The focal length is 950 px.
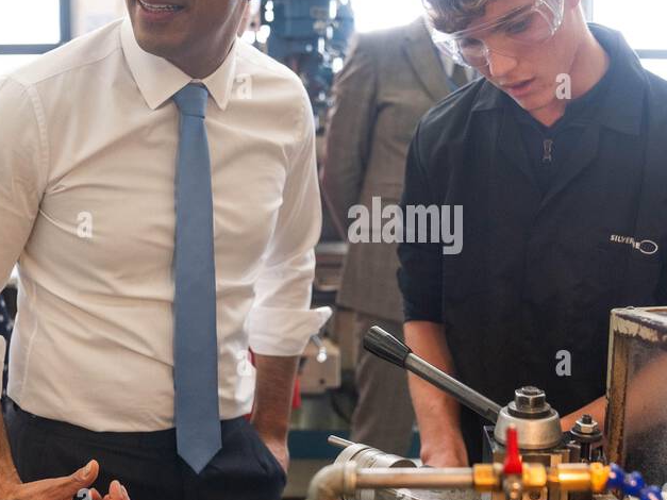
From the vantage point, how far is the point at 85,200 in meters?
1.18

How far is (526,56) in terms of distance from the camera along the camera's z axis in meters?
1.20

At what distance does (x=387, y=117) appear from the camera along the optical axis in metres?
2.62

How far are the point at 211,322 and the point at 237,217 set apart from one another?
0.50ft

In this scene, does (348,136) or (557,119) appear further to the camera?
(348,136)

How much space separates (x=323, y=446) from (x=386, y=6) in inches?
112

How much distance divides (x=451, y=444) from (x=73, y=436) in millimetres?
489

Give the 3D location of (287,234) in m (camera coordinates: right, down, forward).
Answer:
(-0.07, -0.02, 1.50)

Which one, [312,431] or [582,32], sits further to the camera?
[312,431]

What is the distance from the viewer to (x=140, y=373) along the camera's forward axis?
3.96 ft

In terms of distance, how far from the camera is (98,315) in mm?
1192

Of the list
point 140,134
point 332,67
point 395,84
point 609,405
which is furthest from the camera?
point 332,67

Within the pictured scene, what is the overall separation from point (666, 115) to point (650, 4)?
438 cm

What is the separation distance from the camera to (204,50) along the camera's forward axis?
48.2 inches

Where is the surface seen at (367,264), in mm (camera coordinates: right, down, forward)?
(98, 41, 2682)

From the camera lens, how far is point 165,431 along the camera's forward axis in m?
1.22

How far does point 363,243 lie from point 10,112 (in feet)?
5.30

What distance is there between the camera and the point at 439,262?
1.40 meters

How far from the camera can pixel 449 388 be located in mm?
940

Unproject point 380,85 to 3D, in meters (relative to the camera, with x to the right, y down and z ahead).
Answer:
(0.13, -0.45, 2.63)

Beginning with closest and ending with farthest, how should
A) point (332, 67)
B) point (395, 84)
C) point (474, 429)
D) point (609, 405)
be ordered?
point (609, 405) < point (474, 429) < point (395, 84) < point (332, 67)

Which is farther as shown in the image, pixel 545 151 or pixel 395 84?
pixel 395 84

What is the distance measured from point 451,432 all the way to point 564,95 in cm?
48
